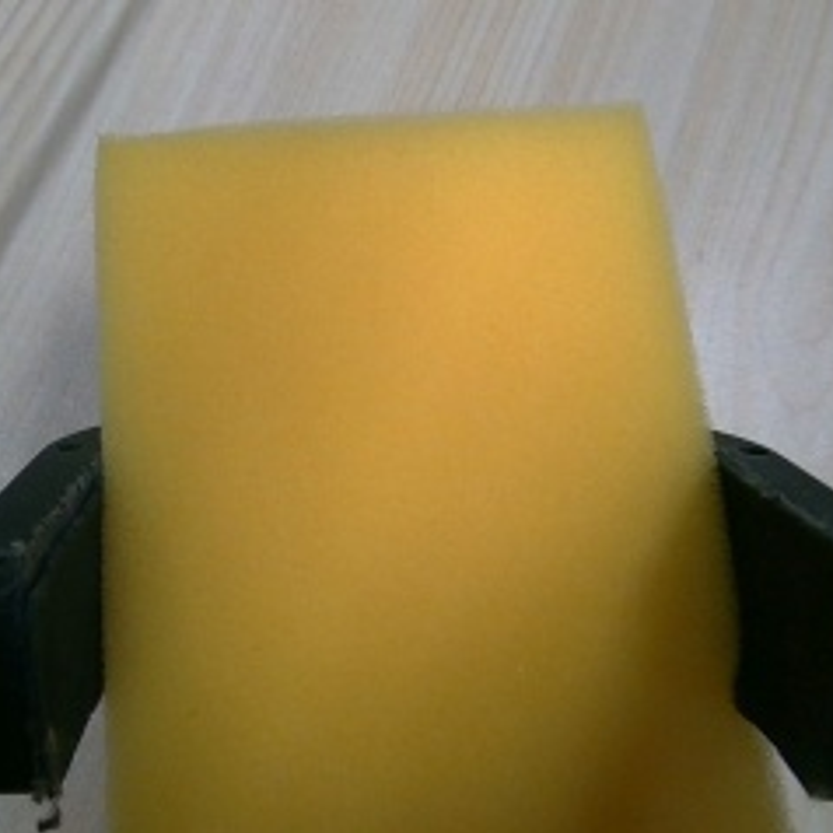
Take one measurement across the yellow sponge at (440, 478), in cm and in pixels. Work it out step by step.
Physical size ≈ 6.7 cm
Opposite edges: (110, 486), (711, 473)
Size in the image = sqrt((711 - 110)^2 + (486 - 473)^2) = 601 px
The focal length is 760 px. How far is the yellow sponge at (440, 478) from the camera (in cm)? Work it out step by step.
Distance from the camera = focal length * physical size / size in the image = 760 * 6.7 / 601 = 8.5 cm
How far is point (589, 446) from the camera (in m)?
0.08
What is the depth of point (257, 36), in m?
0.16
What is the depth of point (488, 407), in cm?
8.2
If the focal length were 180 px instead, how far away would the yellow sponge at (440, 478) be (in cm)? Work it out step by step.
Distance from the camera = focal length * physical size / size in the image = 180 * 6.7 / 601 = 2.0 cm
